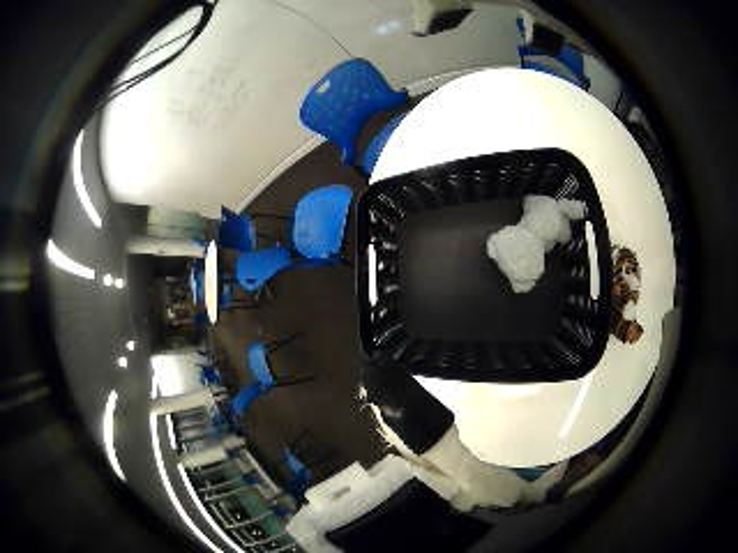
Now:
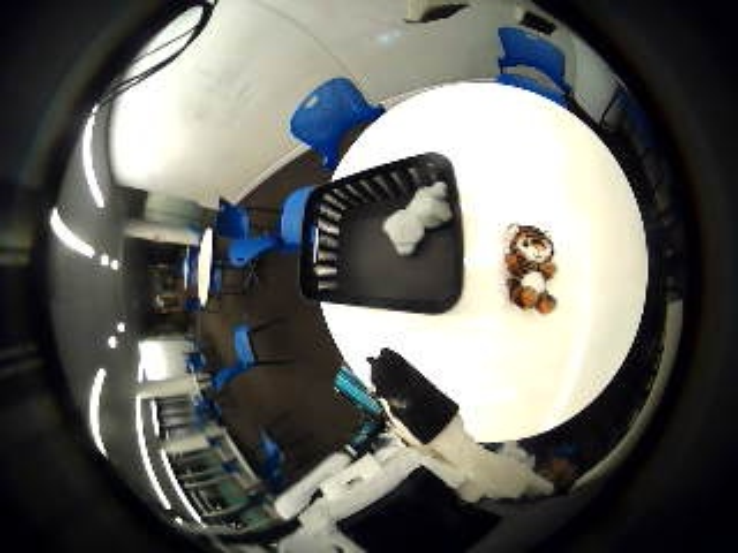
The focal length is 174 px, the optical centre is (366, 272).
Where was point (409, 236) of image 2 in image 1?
[530, 263]
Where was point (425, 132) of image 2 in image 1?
[496, 117]
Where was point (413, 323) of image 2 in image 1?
hidden
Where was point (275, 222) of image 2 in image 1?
[285, 230]
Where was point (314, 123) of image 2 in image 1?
[329, 111]
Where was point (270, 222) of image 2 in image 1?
[279, 230]
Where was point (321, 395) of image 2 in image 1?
[343, 411]
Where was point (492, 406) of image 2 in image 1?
[566, 432]
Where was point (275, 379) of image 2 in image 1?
[295, 394]
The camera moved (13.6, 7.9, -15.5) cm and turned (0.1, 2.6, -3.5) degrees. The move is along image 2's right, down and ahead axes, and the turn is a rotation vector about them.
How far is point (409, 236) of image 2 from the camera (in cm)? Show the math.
Match in image 1: (530, 263)
Lens distortion: too large to triangulate
Estimated depth ≈ 35.1 cm
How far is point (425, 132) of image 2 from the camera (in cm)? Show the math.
Match in image 1: (496, 117)
Lens distortion: too large to triangulate
Estimated depth ≈ 41.3 cm
